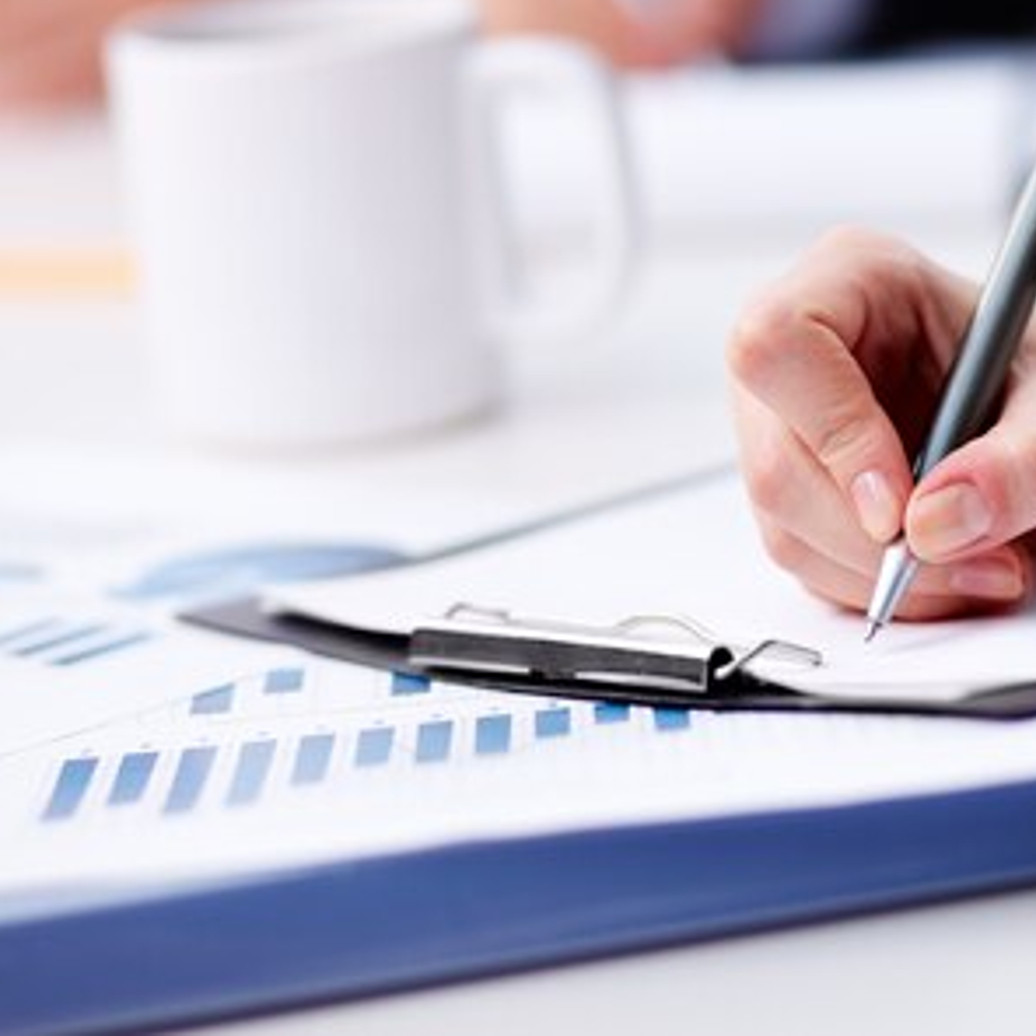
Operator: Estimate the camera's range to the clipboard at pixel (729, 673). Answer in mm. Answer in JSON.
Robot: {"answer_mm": 675}
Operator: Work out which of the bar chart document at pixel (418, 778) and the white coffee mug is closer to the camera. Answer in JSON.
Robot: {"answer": "bar chart document"}
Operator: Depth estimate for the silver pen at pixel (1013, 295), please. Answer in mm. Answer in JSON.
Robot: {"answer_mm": 719}
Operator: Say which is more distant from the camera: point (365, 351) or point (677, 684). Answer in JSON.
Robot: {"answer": "point (365, 351)"}
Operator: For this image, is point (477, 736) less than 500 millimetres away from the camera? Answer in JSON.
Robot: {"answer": false}
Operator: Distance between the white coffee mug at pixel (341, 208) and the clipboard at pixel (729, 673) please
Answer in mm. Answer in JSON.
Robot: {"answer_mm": 270}
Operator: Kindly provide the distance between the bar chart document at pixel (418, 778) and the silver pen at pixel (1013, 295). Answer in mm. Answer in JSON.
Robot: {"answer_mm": 152}
